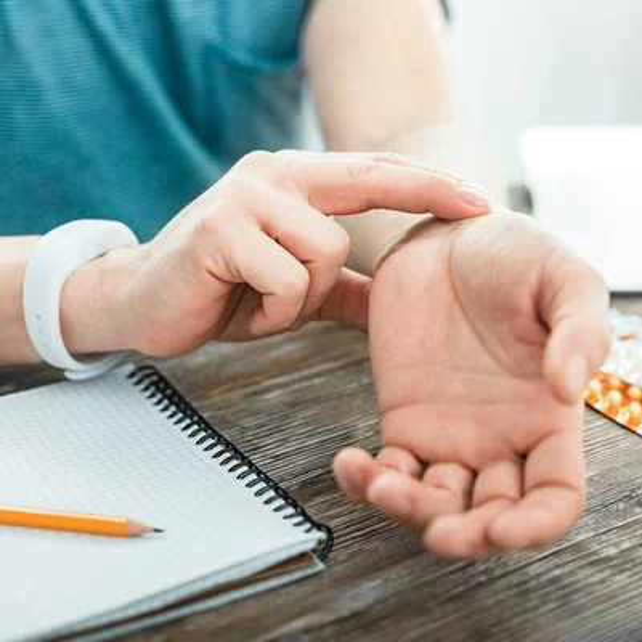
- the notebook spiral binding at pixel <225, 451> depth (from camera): 57.6 cm
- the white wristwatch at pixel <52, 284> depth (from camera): 62.6 cm
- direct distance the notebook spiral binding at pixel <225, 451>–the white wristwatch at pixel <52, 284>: 11.6 cm
